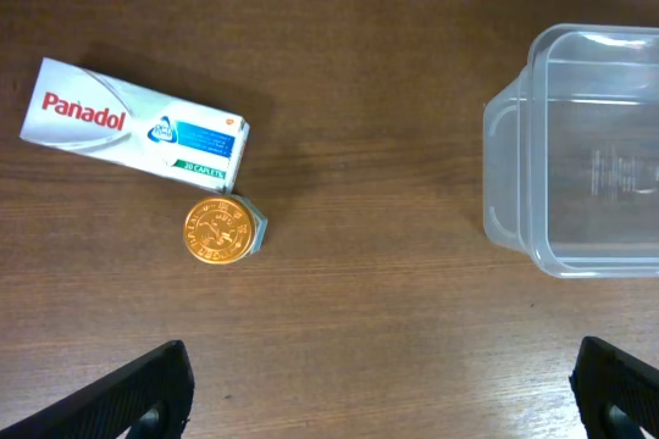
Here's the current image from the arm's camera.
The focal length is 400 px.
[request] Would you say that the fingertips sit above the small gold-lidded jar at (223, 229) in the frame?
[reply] No.
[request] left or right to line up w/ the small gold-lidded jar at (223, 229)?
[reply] Left.
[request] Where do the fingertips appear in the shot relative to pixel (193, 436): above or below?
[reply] Above.
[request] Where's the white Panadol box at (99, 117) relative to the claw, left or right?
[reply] Left.
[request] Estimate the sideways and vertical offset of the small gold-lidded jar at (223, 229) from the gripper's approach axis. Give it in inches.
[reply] 3.6 inches left; 1.3 inches down.
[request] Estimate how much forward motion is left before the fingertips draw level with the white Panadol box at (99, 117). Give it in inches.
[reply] Around 6.7 inches.
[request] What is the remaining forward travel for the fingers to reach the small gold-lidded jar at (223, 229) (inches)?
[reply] Around 5.1 inches.
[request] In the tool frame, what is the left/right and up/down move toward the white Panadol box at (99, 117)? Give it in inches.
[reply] 6.9 inches left; 0.9 inches up.
